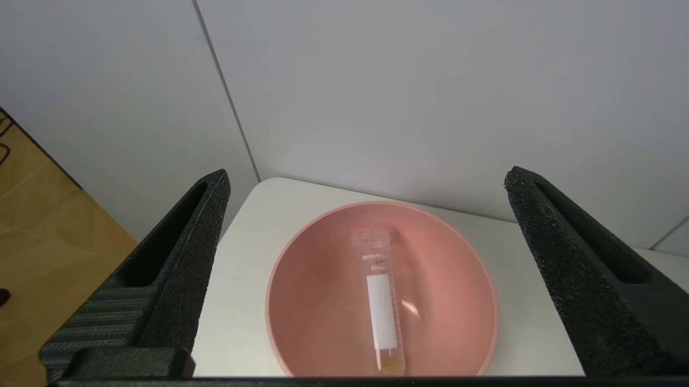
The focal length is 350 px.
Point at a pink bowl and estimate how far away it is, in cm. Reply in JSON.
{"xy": [316, 299], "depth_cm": 28.2}
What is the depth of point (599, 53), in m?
0.210
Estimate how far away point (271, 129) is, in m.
0.354
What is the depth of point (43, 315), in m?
1.165
